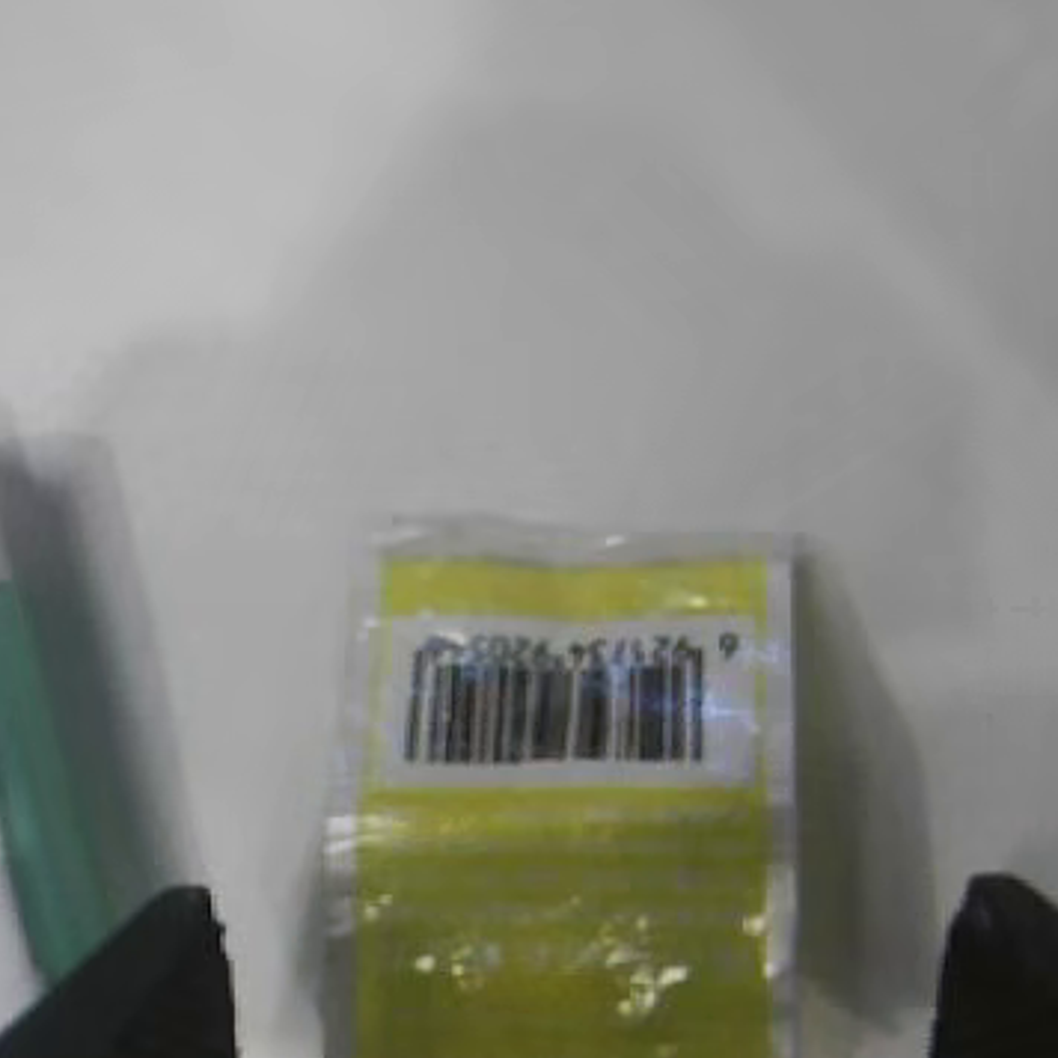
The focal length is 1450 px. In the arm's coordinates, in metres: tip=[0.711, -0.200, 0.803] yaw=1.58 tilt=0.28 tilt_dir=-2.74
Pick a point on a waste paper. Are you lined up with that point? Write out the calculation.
Waste paper: pixel (572, 973)
Where the gripper would land: (573, 925)
Gap right in the image ≈ 0.000 m
Gap up in the image ≈ -0.002 m
Image right, in the arm's axes = (cos(yaw), sin(yaw)) = (cos(1.58), sin(1.58)) = (-0.009, 1.000)
Image up, in the arm's axes = (-sin(yaw), cos(yaw)) = (-1.000, -0.009)
Move = gap right · image right + gap up · image up = 0.000 · (-0.009, 1.000) + (-0.002) · (-1.000, -0.009) = (0.002, 0.000) m
New position = tip + move = (0.711, -0.200) + (0.002, 0.000) = (0.713, -0.200) m
Length of the move = √(0.002² + 0.000²) = 0.002 m
Lined up (within 0.02 m)? 0.002 < 0.02, so yes
